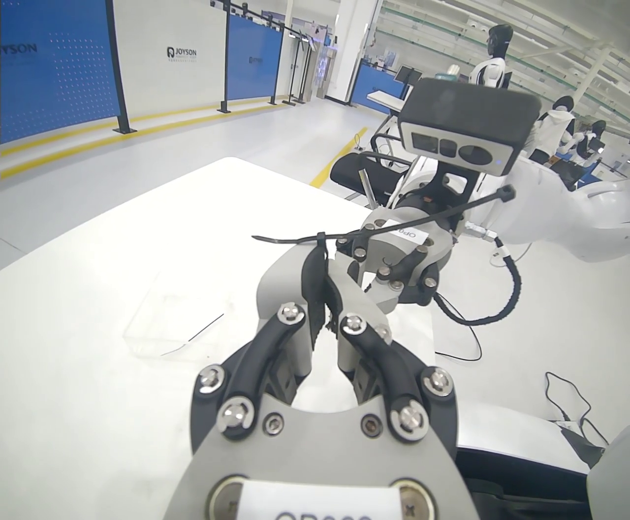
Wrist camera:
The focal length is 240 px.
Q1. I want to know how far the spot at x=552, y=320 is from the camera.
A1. around 150.0 centimeters

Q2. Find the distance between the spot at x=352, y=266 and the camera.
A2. around 18.1 centimeters

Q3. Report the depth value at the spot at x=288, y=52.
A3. around 345.3 centimeters

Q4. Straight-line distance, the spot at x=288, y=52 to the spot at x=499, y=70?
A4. around 309.7 centimeters

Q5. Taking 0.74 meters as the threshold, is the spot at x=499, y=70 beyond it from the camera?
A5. yes

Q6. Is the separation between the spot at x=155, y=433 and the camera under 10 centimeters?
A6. no

